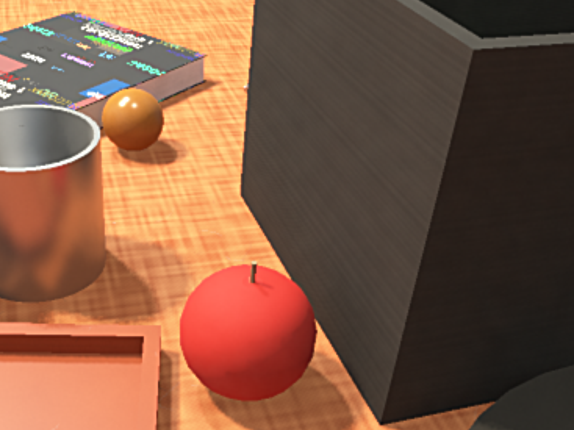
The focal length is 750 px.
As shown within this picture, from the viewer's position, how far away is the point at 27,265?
0.360 metres

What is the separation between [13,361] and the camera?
0.332m

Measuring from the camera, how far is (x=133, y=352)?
0.344 meters

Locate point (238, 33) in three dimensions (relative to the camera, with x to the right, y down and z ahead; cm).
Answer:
(-4.9, -17.9, 74.3)

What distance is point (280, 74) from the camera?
0.392 m

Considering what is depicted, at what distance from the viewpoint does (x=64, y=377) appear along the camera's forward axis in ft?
1.074

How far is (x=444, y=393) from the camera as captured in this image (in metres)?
0.332

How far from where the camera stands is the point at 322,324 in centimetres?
37.6

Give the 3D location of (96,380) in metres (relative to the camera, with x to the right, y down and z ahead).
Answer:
(-0.086, 0.075, 0.328)

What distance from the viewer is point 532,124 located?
0.868 ft

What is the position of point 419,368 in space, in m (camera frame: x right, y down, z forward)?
(0.055, 0.064, 0.316)

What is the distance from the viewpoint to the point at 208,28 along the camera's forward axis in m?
0.748
